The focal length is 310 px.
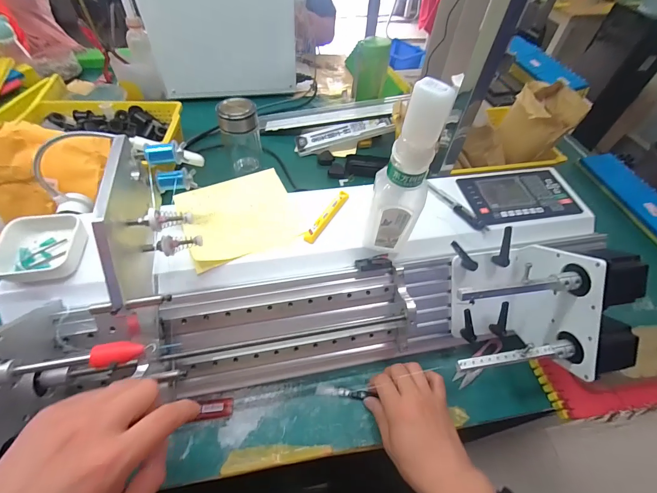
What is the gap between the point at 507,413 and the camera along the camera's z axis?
1.419 feet

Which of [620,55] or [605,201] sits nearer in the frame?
[605,201]

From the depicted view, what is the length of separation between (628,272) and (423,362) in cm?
26.9

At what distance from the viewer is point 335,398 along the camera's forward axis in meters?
0.426

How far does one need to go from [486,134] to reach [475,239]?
0.246 meters

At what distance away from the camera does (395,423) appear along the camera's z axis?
0.358 m

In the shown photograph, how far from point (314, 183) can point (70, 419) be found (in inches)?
22.20

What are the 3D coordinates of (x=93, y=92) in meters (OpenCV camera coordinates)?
(-0.647, -0.425, 0.863)

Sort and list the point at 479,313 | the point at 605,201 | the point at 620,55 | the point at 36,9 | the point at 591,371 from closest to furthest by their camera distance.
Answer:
the point at 591,371 < the point at 479,313 < the point at 605,201 < the point at 36,9 < the point at 620,55

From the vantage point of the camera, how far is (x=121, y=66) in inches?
31.44

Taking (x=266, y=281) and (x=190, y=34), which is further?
(x=190, y=34)

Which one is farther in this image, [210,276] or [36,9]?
[36,9]

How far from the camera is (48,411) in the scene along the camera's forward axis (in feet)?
0.753

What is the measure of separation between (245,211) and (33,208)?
32.1cm

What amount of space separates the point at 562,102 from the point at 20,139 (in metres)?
0.885

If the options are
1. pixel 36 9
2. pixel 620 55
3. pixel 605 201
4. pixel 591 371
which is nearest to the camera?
pixel 591 371

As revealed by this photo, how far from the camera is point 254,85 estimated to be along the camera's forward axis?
0.883 metres

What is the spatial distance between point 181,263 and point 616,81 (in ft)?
7.027

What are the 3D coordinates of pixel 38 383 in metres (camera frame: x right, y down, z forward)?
(-0.295, 0.139, 0.319)

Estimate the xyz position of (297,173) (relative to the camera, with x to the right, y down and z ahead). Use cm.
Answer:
(-7.1, -16.5, 71.1)

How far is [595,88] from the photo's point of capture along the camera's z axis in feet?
5.367

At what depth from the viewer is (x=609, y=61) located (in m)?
1.548

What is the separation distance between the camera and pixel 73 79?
885 mm
